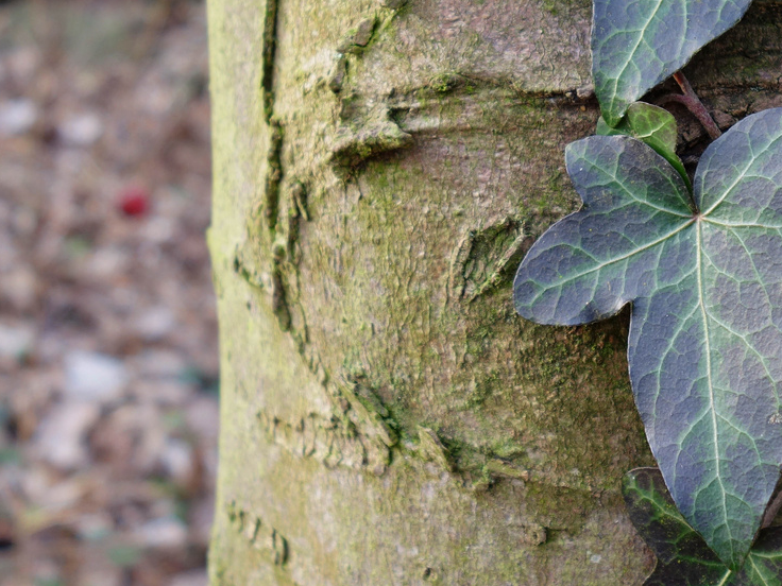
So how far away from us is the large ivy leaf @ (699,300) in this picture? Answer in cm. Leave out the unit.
20.4

